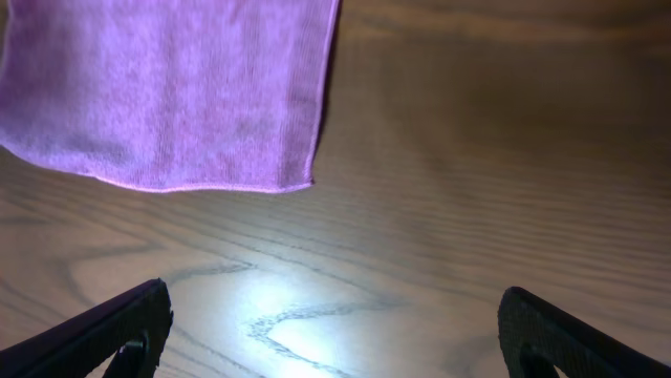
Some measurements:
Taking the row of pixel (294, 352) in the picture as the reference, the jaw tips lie above it.
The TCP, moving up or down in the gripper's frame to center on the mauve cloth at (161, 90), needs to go 0.029 m up.
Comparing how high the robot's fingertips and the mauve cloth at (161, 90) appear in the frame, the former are lower.
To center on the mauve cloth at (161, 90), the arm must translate left.
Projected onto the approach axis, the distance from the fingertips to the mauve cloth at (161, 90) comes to 0.209 m.
